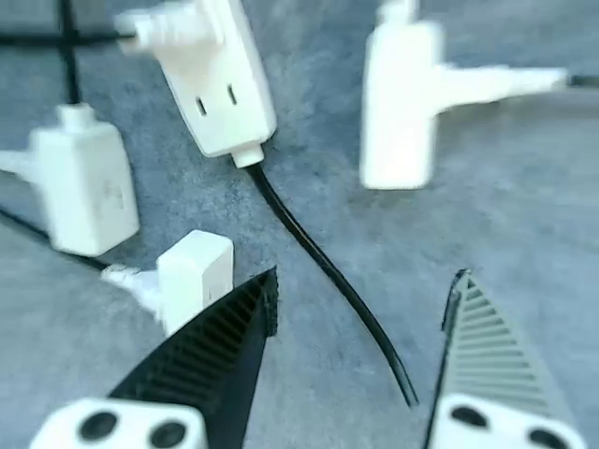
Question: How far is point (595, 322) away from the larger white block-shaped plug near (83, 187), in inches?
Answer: 8in

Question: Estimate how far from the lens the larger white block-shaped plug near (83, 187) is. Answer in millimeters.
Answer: 157mm

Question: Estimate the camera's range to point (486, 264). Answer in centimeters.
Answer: 18cm

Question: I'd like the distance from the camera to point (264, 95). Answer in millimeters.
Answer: 153mm

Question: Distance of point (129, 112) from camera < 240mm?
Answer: Yes

